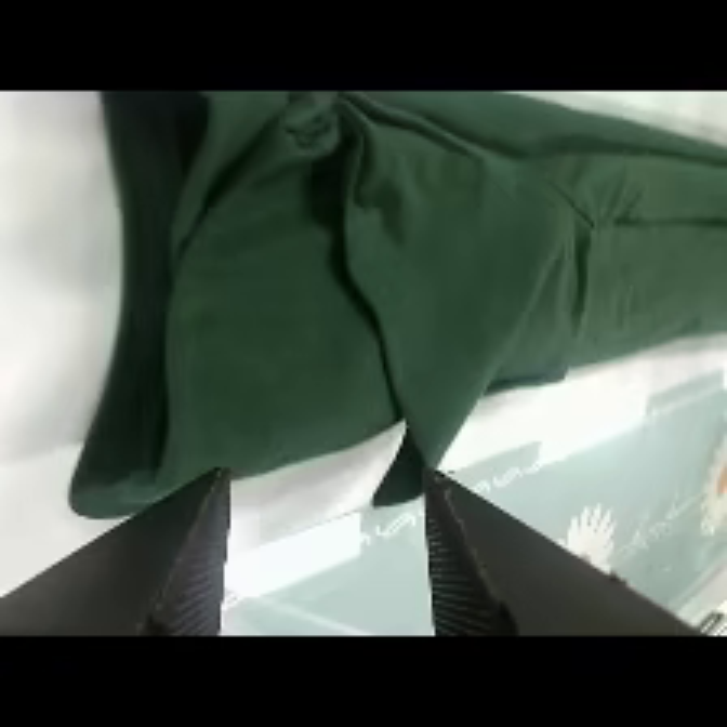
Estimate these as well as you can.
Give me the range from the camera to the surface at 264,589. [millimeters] roughly 345 mm
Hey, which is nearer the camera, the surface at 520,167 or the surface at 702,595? the surface at 520,167
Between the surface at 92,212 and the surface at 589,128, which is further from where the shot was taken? the surface at 589,128
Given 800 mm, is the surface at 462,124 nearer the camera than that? yep
